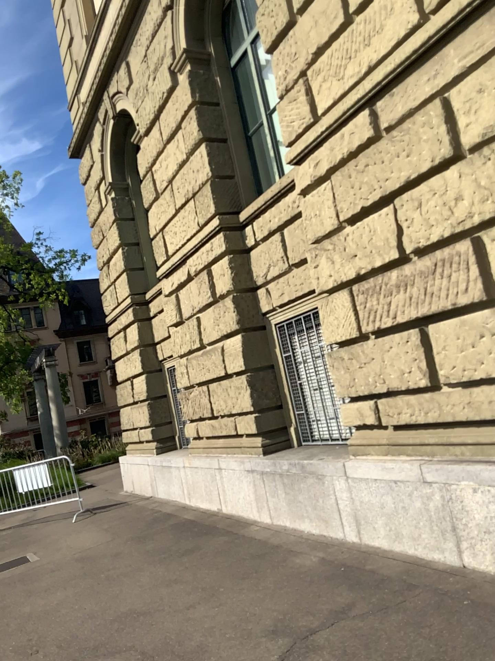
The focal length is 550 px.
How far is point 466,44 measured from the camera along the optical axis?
357 centimetres

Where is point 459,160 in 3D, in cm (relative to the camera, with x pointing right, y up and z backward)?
(144, 110, -369)

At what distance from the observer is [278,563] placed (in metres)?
4.66

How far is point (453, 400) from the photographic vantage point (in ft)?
12.9

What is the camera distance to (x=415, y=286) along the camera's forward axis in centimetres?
410

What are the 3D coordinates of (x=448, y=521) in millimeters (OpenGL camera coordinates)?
(1409, -1378, -3801)

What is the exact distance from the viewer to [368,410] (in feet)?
15.4

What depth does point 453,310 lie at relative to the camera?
3.81m

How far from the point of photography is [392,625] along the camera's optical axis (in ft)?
10.4

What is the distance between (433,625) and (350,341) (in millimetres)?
2322

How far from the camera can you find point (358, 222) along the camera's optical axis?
462 centimetres

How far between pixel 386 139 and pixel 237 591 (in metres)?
3.73

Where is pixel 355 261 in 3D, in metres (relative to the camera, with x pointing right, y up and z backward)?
(0.94, 0.54, -4.68)

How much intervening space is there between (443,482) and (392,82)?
120 inches

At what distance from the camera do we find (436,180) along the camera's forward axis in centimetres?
386
